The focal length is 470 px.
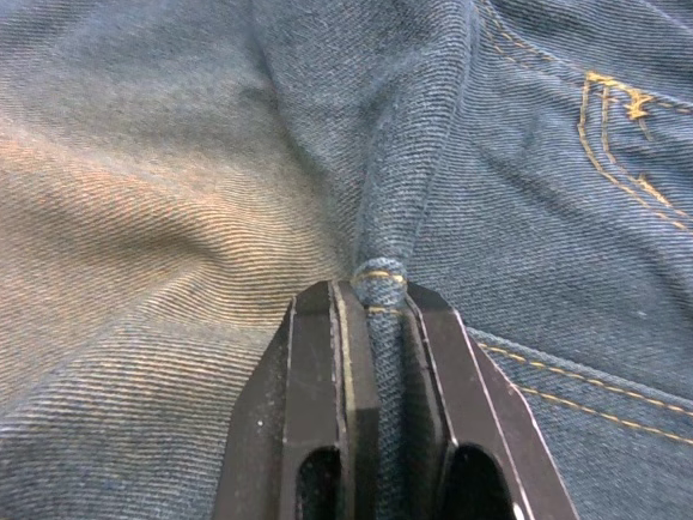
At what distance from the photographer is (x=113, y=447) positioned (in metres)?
0.079

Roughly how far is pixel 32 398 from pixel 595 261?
116 mm

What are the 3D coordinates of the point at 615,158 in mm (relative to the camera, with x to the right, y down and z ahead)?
(72, -27, 125)

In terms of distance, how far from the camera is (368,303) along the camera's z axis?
80mm

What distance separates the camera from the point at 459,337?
0.235ft

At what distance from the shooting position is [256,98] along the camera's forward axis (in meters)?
0.127

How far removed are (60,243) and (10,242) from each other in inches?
0.43

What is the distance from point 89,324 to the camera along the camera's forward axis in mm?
101

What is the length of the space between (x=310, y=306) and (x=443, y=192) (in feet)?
0.165

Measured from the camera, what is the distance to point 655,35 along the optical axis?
14.1cm

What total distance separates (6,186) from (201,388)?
0.068m

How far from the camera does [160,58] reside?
0.432ft

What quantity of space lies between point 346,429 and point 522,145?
9.2cm

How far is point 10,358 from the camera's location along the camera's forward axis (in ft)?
0.312

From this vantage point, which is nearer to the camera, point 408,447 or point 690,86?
point 408,447

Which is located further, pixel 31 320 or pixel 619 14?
pixel 619 14

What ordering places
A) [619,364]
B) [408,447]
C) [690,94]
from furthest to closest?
1. [690,94]
2. [619,364]
3. [408,447]

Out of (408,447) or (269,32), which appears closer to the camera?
(408,447)

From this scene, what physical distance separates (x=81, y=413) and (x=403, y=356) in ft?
0.178

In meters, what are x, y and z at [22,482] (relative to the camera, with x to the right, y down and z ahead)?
(-0.051, 0.035, 0.073)

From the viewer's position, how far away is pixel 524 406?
63 mm

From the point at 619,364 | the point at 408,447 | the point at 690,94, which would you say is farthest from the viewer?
the point at 690,94

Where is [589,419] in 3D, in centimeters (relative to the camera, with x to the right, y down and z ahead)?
(4.9, 3.2, 9.4)
